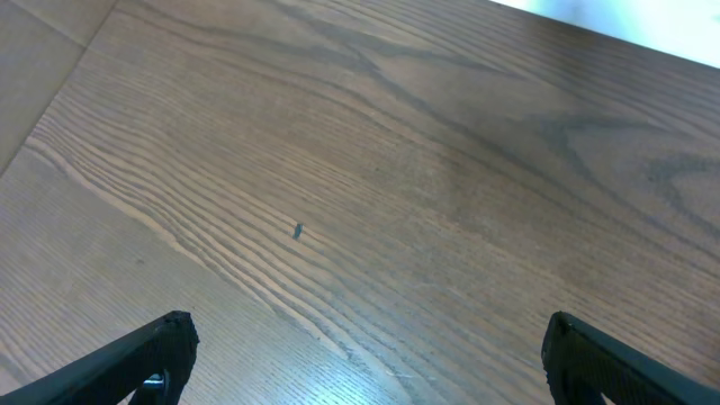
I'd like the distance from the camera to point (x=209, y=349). 13.0 in
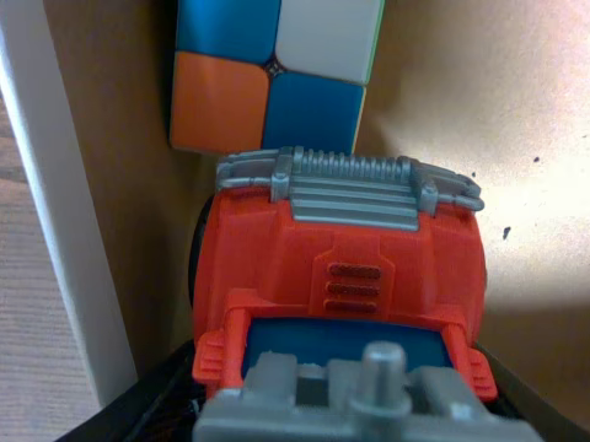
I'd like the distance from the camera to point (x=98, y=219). 2.8 in
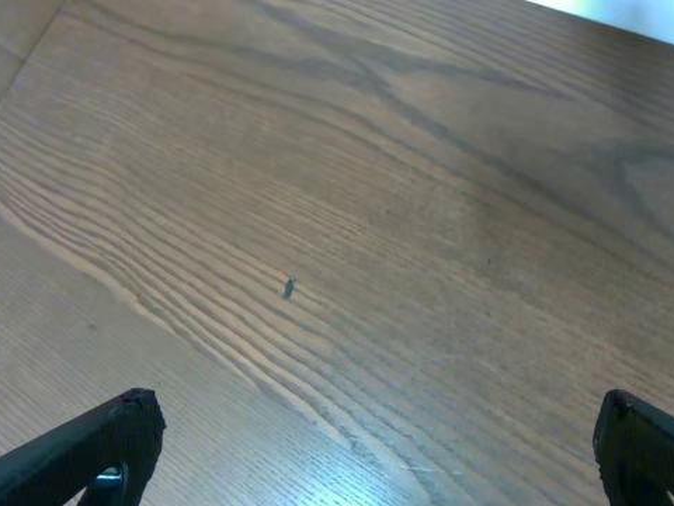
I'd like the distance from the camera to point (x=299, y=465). 12.3 in
